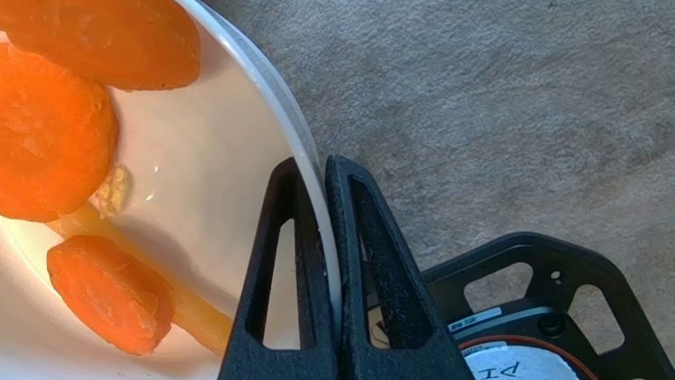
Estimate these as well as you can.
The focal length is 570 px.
Give me the depth of the carpet at x=502, y=48. No need to be exact.
Answer:
Roughly 78 centimetres
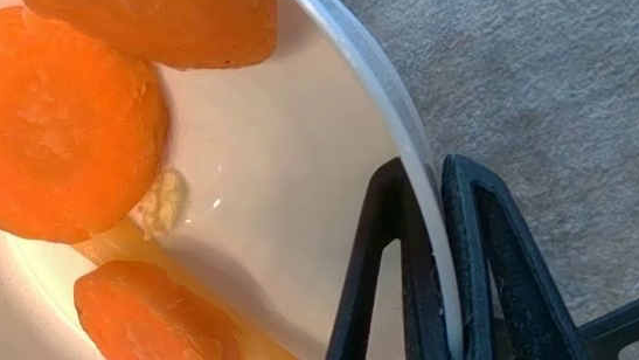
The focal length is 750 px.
Give me the depth of the point at x=523, y=163. No need to be exact.
Answer:
Roughly 81 centimetres
